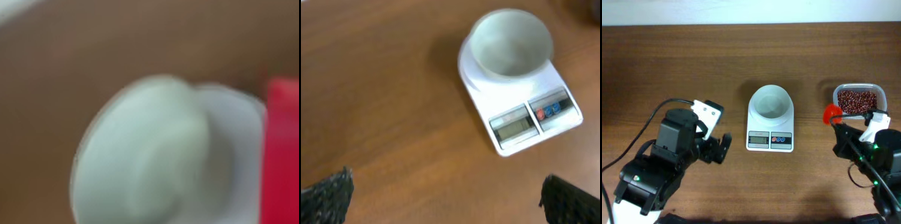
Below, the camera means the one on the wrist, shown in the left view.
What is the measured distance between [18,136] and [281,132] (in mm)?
558

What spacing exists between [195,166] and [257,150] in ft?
0.16

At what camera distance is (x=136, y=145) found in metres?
0.39

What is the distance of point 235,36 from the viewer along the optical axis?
1.462 ft

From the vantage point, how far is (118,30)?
1.896ft

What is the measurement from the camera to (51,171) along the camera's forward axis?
0.55 meters

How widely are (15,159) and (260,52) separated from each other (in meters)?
0.33

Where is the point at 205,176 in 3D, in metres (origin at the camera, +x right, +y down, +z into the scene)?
(0.034, 0.038, 0.287)

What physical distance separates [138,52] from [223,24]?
11.0cm

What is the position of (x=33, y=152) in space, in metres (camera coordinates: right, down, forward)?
(-0.125, 0.047, 0.585)

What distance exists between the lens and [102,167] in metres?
0.38

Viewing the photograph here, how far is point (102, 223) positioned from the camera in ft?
1.13

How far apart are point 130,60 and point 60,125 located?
0.11 meters

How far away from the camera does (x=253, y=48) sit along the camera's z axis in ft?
1.39

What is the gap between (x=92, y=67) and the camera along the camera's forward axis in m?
0.58

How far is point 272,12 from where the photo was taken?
1.397 feet

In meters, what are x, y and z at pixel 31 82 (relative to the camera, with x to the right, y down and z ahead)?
(-0.140, -0.035, 0.656)
